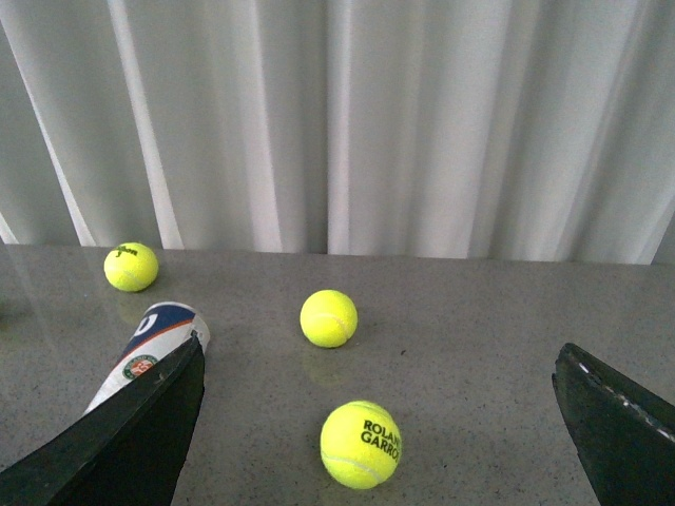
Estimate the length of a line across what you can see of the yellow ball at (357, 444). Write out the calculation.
Actual size ≈ 6.5 cm
Endpoints: (321, 444), (401, 444)
Apparent size = 401 − 321 = 80 px
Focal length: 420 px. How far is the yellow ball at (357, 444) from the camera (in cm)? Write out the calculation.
Distance = focal length × actual size ÷ apparent size = 420 × 6.5 ÷ 80 = 34.1 cm
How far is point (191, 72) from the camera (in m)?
0.579
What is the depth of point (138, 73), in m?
0.544
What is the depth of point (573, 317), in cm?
56.2
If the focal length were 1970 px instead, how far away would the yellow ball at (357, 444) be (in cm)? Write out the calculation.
Distance = focal length × actual size ÷ apparent size = 1970 × 6.5 ÷ 80 = 160.1 cm
